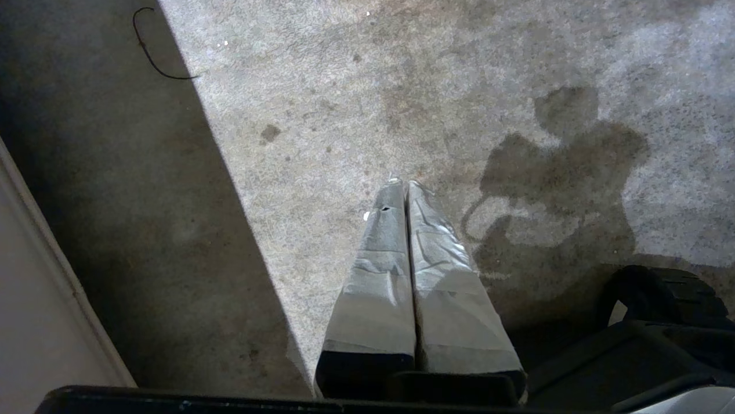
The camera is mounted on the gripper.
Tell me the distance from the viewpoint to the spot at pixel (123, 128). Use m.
Around 0.478 m.
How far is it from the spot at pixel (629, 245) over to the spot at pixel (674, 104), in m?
Looks like 0.177 m.
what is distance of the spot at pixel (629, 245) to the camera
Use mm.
483 mm or so.
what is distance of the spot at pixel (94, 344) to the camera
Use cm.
I'd say 39.6 cm.
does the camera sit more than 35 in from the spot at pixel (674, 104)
No
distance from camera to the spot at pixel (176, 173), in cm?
Maybe 49.0 cm.
